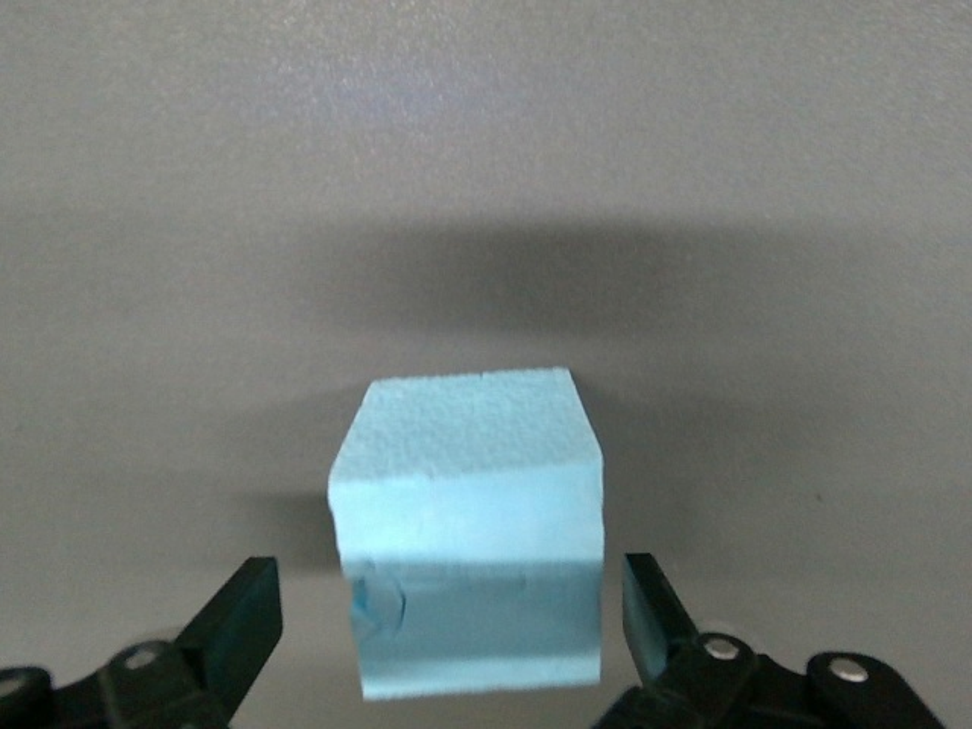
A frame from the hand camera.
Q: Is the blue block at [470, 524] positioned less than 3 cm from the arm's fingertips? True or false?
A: false
